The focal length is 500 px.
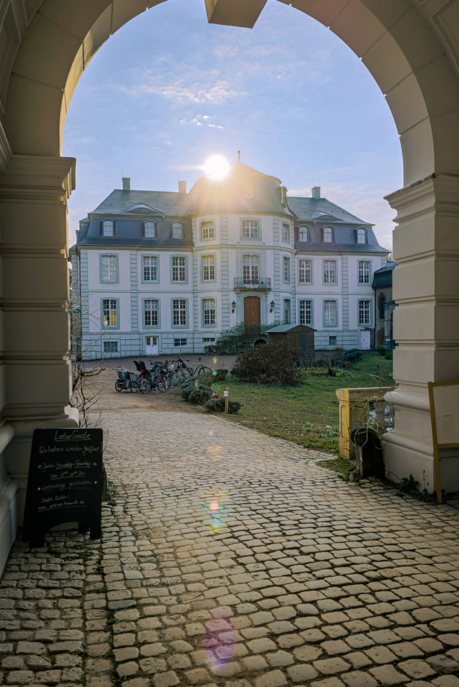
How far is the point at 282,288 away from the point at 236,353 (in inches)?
265

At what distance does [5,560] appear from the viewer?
12.5 feet

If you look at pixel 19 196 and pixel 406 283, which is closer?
pixel 19 196

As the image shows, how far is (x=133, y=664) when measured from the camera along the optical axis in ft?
8.91

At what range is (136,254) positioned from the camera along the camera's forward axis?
35406 millimetres

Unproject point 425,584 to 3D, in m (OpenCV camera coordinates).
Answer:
(1.40, 1.72, 3.61)

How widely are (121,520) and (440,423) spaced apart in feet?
11.4

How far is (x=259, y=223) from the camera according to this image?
119 feet

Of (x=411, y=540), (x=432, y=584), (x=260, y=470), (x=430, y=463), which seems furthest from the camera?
(x=260, y=470)

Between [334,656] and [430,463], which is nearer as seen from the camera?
[334,656]

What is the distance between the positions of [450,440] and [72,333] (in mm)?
4604

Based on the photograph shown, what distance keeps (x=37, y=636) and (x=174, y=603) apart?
87 centimetres

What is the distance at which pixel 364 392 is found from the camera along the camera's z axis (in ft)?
23.3

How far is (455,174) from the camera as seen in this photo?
5511 mm

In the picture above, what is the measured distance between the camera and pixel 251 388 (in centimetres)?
1876

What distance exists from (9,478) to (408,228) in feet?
16.4

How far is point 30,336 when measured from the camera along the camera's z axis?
4.64m

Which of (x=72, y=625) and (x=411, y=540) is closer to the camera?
(x=72, y=625)

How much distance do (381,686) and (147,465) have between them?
16.6ft

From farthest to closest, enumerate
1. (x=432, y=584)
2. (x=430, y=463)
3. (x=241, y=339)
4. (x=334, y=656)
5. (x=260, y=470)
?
(x=241, y=339) > (x=260, y=470) > (x=430, y=463) > (x=432, y=584) > (x=334, y=656)

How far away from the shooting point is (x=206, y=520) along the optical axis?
492 centimetres

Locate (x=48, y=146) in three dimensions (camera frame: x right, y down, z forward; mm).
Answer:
(-1695, -1850, 4618)

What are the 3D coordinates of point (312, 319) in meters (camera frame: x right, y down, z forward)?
(6.61, -1.92, 39.66)
